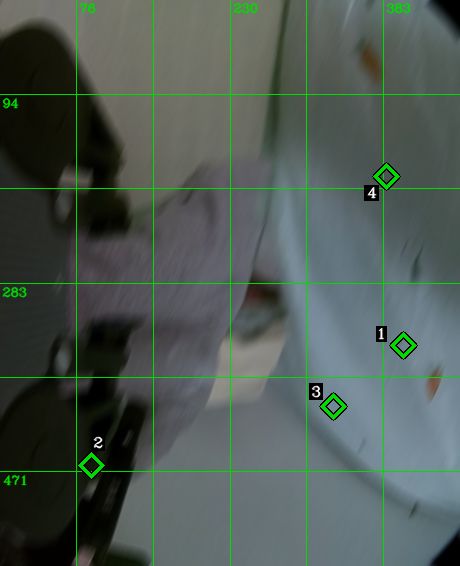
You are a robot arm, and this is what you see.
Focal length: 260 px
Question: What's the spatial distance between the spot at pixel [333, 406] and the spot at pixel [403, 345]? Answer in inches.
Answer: 11.7 inches

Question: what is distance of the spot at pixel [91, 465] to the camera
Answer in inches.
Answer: 2.5 inches

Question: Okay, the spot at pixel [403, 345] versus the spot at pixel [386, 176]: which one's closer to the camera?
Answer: The spot at pixel [386, 176]

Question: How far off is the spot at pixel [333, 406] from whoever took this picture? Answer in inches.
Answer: 22.0 inches

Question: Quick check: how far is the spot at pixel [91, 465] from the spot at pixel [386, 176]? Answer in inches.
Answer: 17.1 inches

